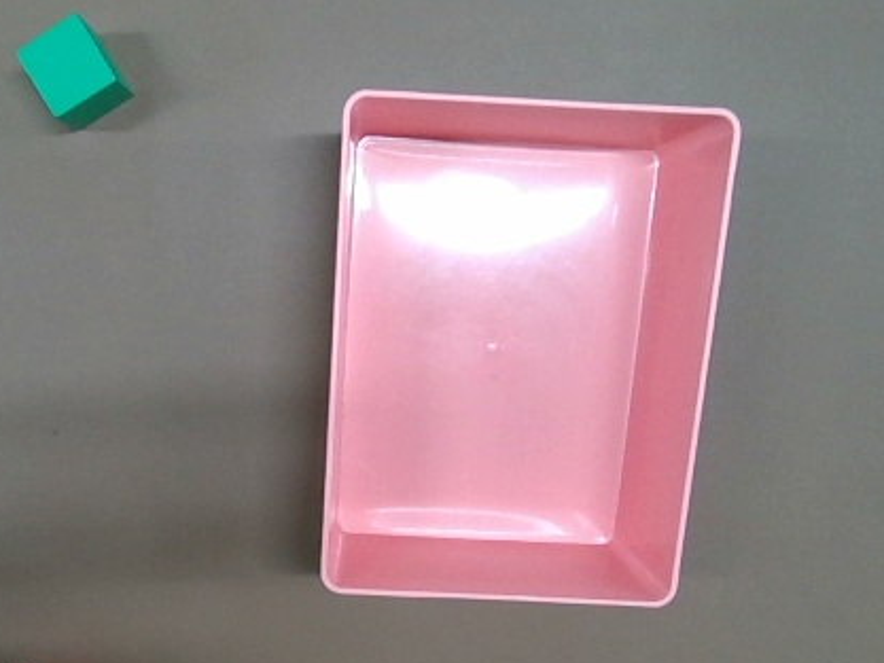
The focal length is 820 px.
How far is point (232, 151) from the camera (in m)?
0.59
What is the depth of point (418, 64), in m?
0.58
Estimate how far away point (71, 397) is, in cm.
62.8
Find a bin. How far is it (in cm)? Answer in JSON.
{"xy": [698, 354], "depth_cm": 51.8}
